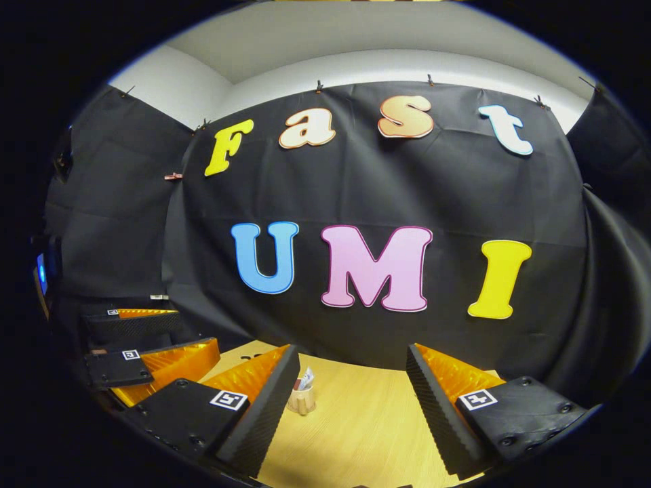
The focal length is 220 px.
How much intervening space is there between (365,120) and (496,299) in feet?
2.904

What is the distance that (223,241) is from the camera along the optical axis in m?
0.927

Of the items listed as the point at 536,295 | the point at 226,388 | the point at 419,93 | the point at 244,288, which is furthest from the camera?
the point at 244,288

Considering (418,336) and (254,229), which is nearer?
(418,336)

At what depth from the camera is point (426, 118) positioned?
61.4 cm

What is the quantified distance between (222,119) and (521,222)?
1534 mm

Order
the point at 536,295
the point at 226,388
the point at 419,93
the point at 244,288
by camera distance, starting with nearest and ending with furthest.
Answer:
the point at 226,388 → the point at 536,295 → the point at 419,93 → the point at 244,288

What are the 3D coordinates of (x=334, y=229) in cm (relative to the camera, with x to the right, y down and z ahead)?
(3.1, -5.7, 74.2)

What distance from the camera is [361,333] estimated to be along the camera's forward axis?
73.6 centimetres

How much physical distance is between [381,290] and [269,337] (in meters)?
0.622

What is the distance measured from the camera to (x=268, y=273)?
0.847m

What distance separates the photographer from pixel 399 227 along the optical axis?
66.4 centimetres

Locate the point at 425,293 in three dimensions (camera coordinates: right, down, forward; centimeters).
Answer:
(32.1, 18.2, 63.4)

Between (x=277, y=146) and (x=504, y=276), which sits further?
(x=277, y=146)

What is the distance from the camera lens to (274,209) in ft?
2.720

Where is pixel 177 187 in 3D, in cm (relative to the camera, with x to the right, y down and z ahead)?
(-89.6, -38.1, 103.5)

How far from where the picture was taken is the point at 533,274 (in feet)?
1.545

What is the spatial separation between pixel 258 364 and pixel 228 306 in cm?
101.1

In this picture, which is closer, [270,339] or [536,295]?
[536,295]

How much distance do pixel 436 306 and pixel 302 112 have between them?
104.4 centimetres

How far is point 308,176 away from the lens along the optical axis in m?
0.780

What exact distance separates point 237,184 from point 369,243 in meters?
0.654

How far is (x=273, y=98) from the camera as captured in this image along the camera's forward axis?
0.884m
